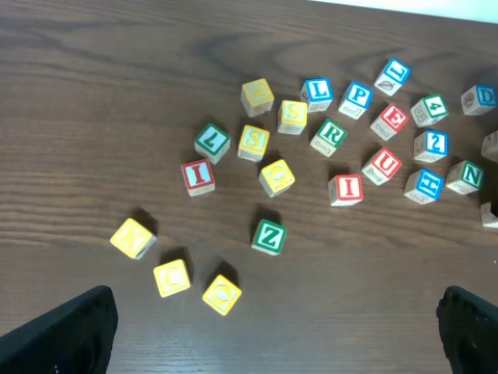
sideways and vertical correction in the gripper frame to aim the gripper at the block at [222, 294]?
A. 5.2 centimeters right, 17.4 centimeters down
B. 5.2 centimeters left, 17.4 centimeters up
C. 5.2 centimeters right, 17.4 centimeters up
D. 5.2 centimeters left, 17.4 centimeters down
D. 5.2 centimeters left, 17.4 centimeters down
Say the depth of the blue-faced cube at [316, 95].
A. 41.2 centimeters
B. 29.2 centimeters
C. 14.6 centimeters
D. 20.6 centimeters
A. 41.2 centimeters
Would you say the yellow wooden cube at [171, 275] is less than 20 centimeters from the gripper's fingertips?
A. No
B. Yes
A. No
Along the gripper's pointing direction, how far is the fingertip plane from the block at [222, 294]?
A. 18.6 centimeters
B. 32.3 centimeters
A. 18.6 centimeters
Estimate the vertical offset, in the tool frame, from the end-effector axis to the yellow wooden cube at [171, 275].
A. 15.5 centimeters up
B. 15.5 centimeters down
B. 15.5 centimeters down
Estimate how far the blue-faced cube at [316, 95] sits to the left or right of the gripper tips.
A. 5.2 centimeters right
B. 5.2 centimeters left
A. 5.2 centimeters right
